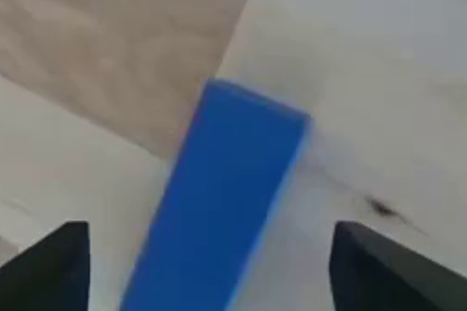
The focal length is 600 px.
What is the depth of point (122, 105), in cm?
15.3
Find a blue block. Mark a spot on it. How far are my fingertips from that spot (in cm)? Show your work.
Where the fingertips would meet: pixel (216, 250), depth ≈ 10.9 cm
Blue block: pixel (245, 135), depth ≈ 13.0 cm
Forward = object depth − fingertip depth = 13.0 − 10.9 = 2.1 cm
Right of the fingertips ≈ 0.8 cm
Down from the fingertips ≈ -2.1 cm
Distance = √(forward² + right² + down²) = √(2.1² + 0.8² + (-2.1)²) = 3.1 cm
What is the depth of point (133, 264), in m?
0.16
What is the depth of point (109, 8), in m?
0.15
